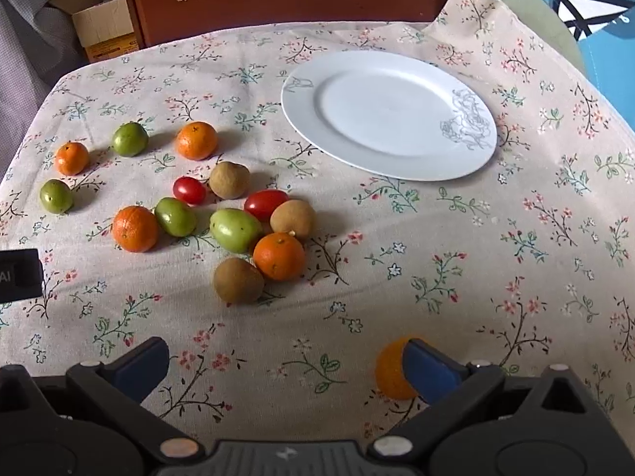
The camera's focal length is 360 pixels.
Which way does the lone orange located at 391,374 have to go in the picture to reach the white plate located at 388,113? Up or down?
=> up
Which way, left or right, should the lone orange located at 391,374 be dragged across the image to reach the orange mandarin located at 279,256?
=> left
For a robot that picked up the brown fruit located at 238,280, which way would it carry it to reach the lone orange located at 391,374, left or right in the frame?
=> right
